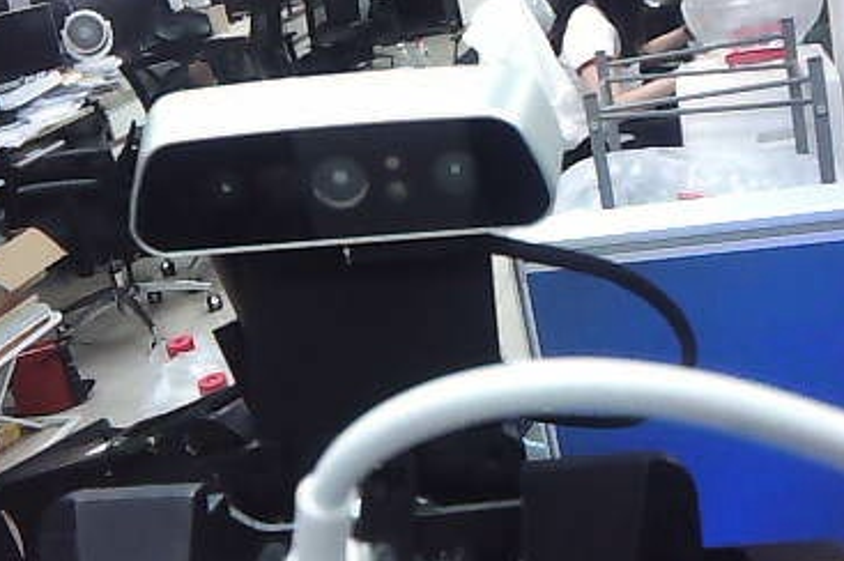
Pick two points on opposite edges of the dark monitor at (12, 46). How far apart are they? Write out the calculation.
Physical span ≈ 25.3 cm
Edge pixels: (4, 13), (20, 75)
Apparent span = sqrt((20 - 4)^2 + (75 - 13)^2) = 64 px
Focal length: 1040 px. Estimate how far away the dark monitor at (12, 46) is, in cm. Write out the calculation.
Distance = focal length * physical span / apparent span = 1040 * 25.3 / 64 = 411.1 cm
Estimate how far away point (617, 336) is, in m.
0.601
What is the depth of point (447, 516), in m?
0.200
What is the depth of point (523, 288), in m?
0.607
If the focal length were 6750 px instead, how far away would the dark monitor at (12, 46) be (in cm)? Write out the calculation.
Distance = focal length * physical span / apparent span = 6750 * 25.3 / 64 = 2668.4 cm
